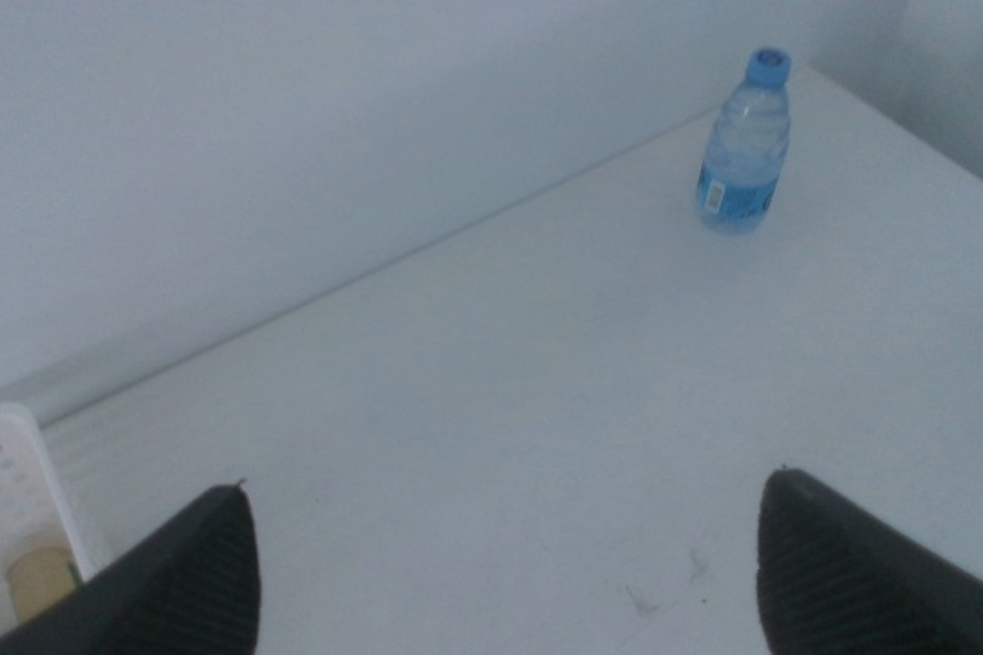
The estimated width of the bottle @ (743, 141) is 6.4 cm.
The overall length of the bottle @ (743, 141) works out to 15.4 cm.
